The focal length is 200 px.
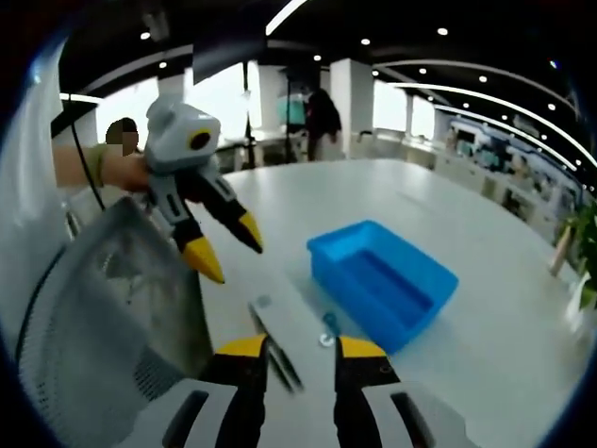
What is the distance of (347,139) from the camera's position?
3379 millimetres

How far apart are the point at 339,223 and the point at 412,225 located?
17.1 cm

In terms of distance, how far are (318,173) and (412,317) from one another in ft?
2.011

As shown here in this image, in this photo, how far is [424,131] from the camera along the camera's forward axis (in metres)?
4.697

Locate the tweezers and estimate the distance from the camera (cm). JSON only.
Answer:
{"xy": [279, 360], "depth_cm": 16.4}

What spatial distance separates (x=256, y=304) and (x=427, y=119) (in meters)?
6.707

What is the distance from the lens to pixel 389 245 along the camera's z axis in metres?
0.270

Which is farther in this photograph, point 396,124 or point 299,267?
point 396,124

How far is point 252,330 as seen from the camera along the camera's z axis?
19.5 centimetres

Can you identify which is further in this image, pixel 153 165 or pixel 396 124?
pixel 396 124

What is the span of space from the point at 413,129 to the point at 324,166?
5.486 m

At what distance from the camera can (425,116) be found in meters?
4.469

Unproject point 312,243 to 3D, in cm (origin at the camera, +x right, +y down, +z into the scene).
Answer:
(1.7, 2.4, 24.6)

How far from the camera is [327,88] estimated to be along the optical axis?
3775mm

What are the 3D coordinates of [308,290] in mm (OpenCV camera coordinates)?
(13, 86, 251)

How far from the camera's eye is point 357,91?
2.991m

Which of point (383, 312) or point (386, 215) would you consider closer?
point (383, 312)

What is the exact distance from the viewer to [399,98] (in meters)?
4.004
